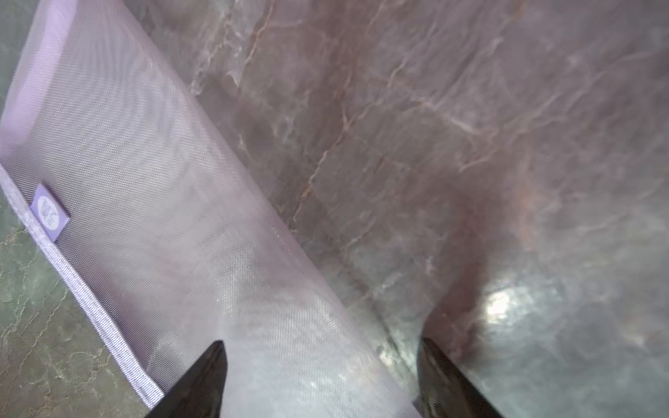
- How far is the spot at pixel (560, 168) away from the spot at pixel (325, 395), in m?
- 0.114 meters
- If you stretched a string from the spot at pixel (341, 216) straight to the spot at pixel (123, 155), how long would it be, in m?
- 0.103 meters
- For this image, determine the depth of the spot at pixel (325, 395). I need it in m.
- 0.114 meters
- How far from the camera would you say the spot at pixel (298, 415) is, in m?
- 0.119 meters
- Depth estimate for the spot at pixel (123, 155), please. I need it in m.
- 0.115 meters
- Compute the depth of the spot at pixel (560, 168) in camera coordinates. I need it in m.
- 0.082 meters
- How far back from the lens is the spot at pixel (346, 285), in m?
- 0.104 meters
- Is the spot at pixel (341, 216) less than 0.14 meters out from the lens?
- yes
